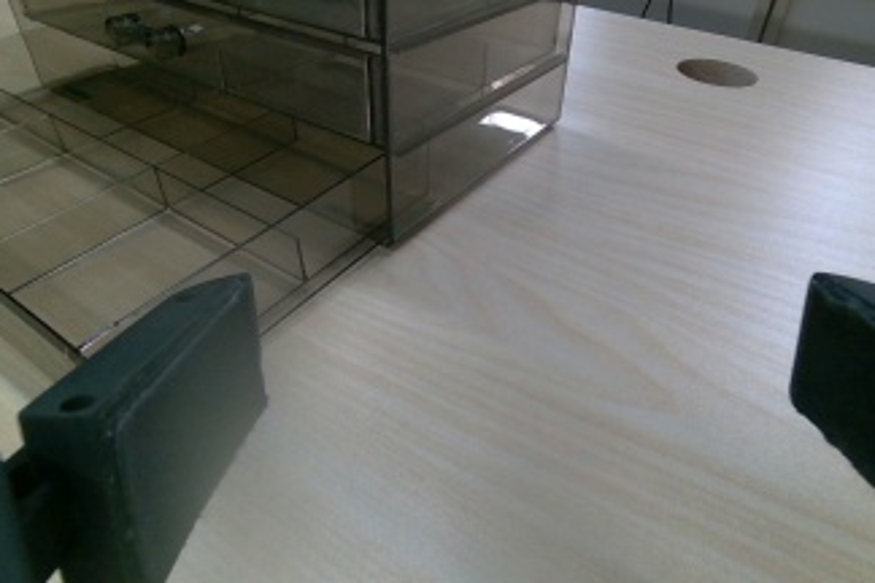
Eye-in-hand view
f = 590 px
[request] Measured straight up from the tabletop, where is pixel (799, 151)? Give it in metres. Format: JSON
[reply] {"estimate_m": 0.000}
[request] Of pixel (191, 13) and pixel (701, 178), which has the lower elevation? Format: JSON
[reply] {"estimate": "pixel (701, 178)"}
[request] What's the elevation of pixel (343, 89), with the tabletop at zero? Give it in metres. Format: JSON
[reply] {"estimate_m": 0.055}
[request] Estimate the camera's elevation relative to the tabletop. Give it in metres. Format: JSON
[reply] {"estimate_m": 0.128}
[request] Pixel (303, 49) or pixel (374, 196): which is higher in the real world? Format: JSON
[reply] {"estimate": "pixel (303, 49)"}
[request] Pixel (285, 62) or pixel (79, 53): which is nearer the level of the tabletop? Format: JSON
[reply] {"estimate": "pixel (79, 53)"}
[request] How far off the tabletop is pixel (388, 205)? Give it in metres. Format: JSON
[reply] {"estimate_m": 0.019}
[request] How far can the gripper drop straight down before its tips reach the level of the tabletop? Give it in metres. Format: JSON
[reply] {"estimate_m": 0.052}
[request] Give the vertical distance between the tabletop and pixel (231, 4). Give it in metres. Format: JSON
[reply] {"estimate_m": 0.070}
